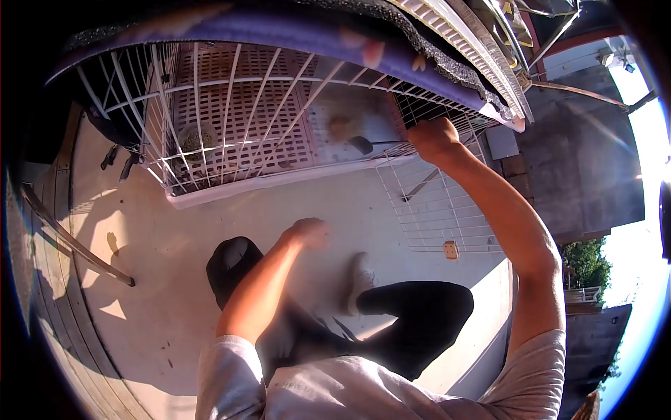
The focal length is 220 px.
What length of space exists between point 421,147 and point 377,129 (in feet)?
1.94

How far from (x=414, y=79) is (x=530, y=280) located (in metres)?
0.29

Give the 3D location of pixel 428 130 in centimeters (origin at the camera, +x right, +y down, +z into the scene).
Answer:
(13.4, -13.4, 33.7)

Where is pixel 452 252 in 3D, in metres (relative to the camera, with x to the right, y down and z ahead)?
(0.360, 0.156, 0.695)

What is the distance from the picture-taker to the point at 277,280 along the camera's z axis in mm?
356

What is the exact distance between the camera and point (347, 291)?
2.797 feet

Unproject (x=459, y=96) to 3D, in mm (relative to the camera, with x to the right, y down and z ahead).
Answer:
(128, -133, 207)

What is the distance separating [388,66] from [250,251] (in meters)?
0.41

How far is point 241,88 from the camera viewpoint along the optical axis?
1.924 feet

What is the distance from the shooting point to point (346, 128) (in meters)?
0.80

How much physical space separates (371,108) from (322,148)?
34.1 cm

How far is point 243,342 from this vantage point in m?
0.24

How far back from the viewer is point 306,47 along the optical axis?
0.249ft

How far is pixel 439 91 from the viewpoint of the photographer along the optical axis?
0.577ft

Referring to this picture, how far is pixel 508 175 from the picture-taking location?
2.35 m

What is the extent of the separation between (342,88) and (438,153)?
671 mm

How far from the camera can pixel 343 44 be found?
3.45 inches
